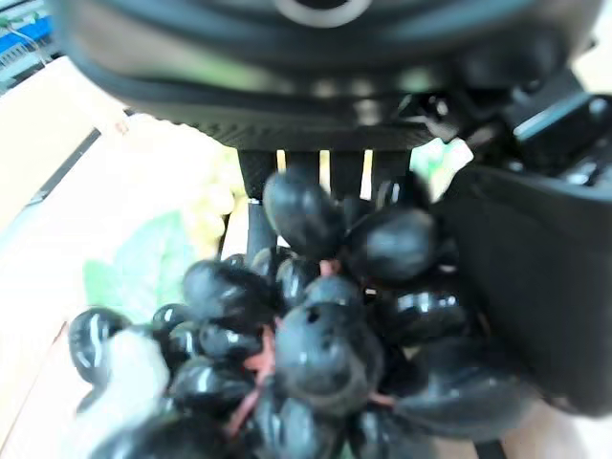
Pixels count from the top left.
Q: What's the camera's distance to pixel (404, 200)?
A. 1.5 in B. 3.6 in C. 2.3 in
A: B
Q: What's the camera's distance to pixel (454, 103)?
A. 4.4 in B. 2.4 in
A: B
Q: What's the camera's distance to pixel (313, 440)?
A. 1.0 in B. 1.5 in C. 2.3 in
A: C
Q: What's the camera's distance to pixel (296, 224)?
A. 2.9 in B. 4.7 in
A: A
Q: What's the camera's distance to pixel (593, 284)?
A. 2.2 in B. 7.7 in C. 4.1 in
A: A
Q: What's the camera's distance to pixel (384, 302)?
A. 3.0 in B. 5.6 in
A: A
